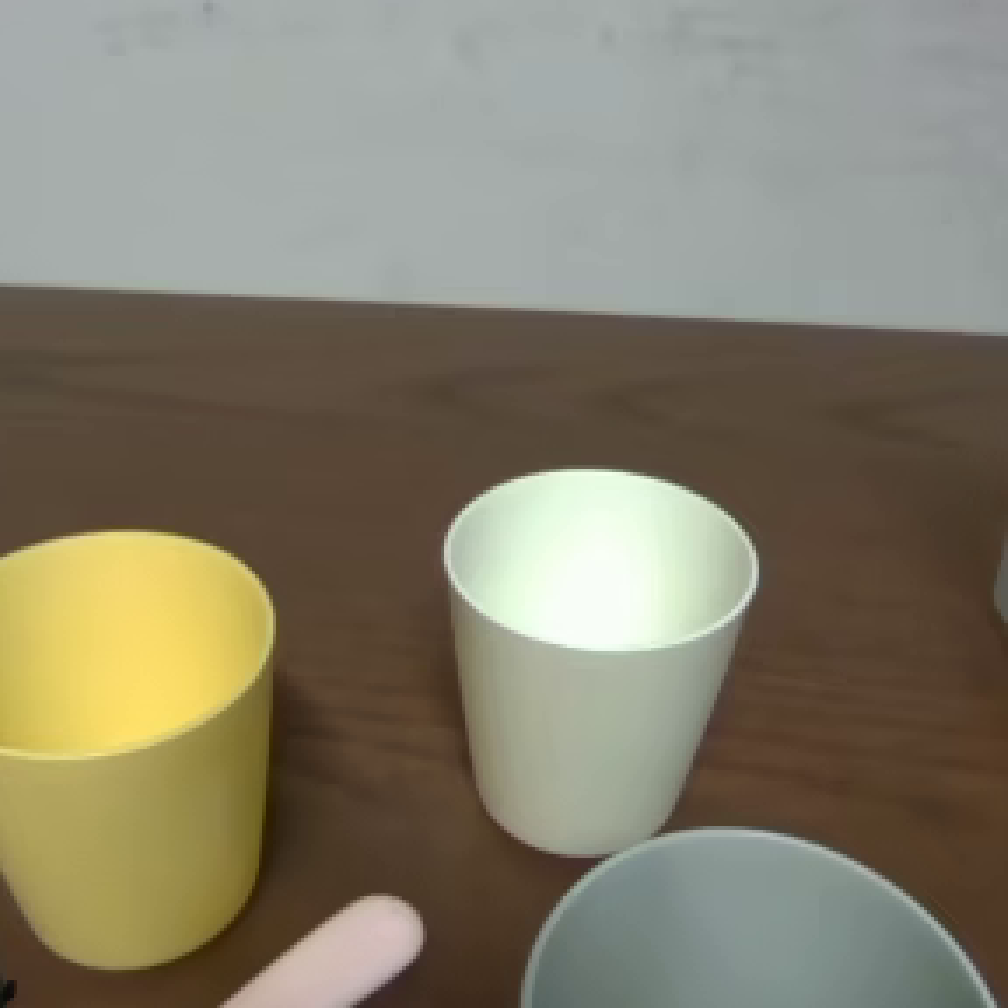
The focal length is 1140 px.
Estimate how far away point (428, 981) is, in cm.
27.4
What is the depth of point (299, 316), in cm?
58.6
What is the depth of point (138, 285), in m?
0.597
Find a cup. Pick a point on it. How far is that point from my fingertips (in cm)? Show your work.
Where the fingertips would meet: pixel (508, 923), depth ~ 9.5 cm
Cup: pixel (85, 663), depth ~ 28.4 cm
Forward = object depth - fingertip depth = 28.4 - 9.5 = 18.9 cm
Right of the fingertips ~ -10.8 cm
Down from the fingertips ~ 0.2 cm
Straight-line distance = sqrt(forward**2 + right**2 + down**2) = sqrt(18.9**2 + (-10.8)**2 + 0.2**2) = 21.8 cm
